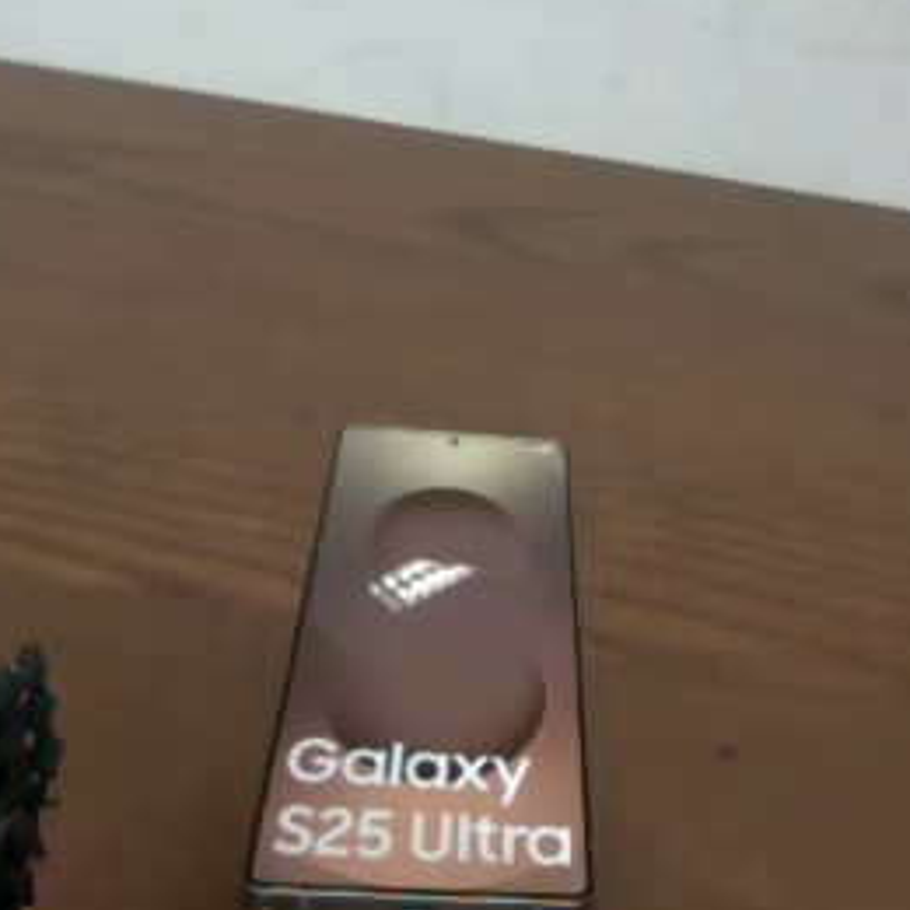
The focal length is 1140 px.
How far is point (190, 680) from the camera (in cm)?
29.0
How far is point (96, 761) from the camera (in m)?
0.266
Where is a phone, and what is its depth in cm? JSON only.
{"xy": [425, 824], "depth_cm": 25.6}
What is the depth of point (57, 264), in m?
0.440
